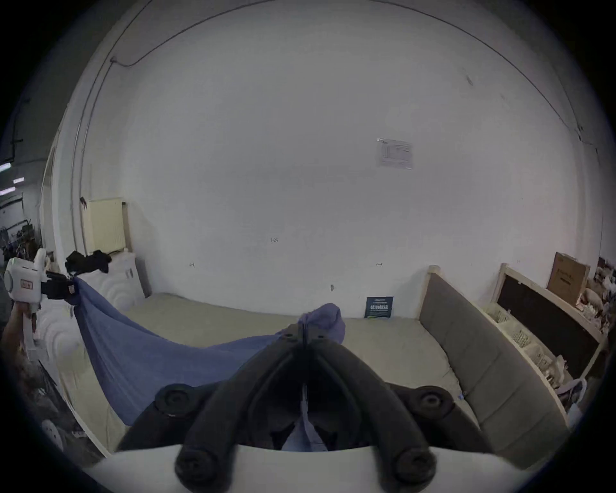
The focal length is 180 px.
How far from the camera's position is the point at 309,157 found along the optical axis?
90.2 centimetres

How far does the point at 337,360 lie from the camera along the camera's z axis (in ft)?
0.229

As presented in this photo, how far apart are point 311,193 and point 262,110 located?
1.920 ft

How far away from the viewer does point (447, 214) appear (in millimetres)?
889

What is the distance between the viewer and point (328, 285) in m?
1.063

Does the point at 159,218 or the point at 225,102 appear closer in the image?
the point at 225,102

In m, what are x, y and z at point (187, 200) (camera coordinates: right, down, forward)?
(-0.802, -0.307, 1.019)

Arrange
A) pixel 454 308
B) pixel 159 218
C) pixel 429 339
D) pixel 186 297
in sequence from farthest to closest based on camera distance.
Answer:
pixel 186 297 > pixel 159 218 > pixel 429 339 > pixel 454 308

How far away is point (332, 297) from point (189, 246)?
1014 millimetres

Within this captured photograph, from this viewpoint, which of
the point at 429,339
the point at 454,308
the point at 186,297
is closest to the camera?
the point at 454,308

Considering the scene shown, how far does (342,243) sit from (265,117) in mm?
854

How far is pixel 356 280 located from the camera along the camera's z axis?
104.0 centimetres

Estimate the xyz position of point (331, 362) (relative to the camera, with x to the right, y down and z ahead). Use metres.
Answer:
(0.010, 0.050, 0.069)

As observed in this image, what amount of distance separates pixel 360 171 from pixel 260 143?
579 mm

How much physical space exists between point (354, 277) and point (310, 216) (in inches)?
17.05

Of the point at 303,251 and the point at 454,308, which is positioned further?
the point at 303,251

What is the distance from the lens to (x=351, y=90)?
30.39 inches

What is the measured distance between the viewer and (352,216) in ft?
3.140

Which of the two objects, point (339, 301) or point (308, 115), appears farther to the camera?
point (339, 301)

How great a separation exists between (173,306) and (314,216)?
3.812 ft

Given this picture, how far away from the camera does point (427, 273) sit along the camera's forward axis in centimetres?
96.5

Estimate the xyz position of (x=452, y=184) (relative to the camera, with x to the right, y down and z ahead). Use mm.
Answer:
(881, -379, 842)

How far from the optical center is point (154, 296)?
1081 millimetres
